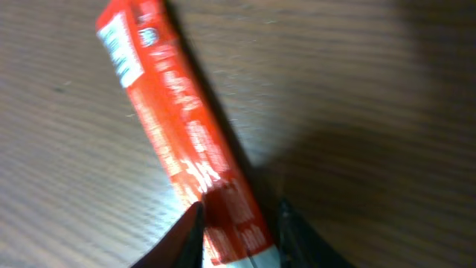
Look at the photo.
A vertical line starts at the photo's centre and slides sideways. To reach a side edge without ever crossing the barcode, which way should it slide, right or left?
Right.

If an object sitting exactly at the photo's centre swapped places with the red packet @ [137, 36], which way would the red packet @ [137, 36] move, right or left?
Right.

